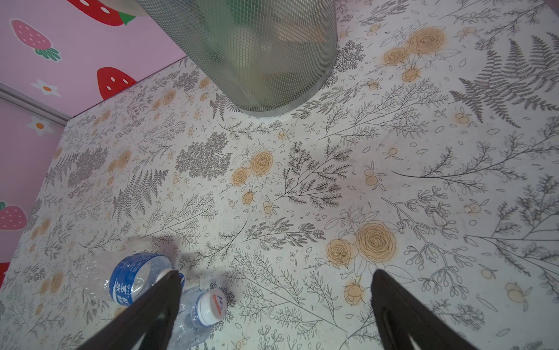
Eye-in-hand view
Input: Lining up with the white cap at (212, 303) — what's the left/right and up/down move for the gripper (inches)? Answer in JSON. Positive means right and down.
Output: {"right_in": -2.9, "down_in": 5.4}
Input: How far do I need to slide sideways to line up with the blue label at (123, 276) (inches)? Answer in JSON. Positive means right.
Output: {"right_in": -7.9}
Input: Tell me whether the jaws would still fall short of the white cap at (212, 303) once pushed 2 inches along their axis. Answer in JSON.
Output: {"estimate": true}
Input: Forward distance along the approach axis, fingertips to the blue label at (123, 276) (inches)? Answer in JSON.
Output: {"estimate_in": 4.2}
